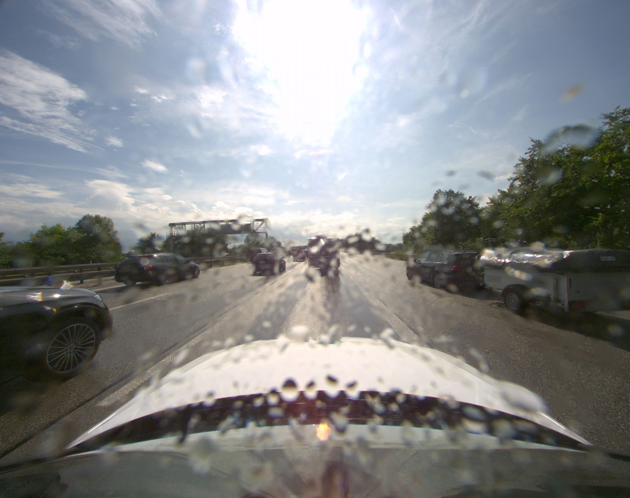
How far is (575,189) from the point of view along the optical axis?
14.1m

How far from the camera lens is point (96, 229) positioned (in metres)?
38.6

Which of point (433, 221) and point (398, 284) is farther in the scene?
point (433, 221)

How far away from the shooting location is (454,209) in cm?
2830

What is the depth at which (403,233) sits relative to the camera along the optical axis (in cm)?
5022

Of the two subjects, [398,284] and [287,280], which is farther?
[287,280]

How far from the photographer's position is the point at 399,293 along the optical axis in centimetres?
772

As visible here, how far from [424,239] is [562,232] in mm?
18195

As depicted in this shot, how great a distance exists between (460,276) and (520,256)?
225cm

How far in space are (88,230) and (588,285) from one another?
2098 inches

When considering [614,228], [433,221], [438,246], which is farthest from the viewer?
[433,221]

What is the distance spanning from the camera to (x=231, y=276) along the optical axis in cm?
1428

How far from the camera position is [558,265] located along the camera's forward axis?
429 centimetres

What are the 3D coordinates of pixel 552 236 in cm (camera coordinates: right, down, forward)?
(1450, -67, 1469)

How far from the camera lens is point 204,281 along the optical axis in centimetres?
1208

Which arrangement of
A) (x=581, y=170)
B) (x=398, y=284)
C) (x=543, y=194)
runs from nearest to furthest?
(x=398, y=284) → (x=581, y=170) → (x=543, y=194)

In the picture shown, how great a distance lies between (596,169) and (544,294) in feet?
55.2

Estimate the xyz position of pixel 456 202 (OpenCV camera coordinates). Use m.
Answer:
(16.93, -5.56, 29.20)

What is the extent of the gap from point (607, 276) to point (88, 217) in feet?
185

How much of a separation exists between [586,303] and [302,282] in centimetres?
867

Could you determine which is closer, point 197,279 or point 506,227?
point 197,279

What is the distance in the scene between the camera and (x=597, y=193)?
13.0 metres

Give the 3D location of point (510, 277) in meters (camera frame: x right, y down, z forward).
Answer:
(4.54, 0.69, 5.60)
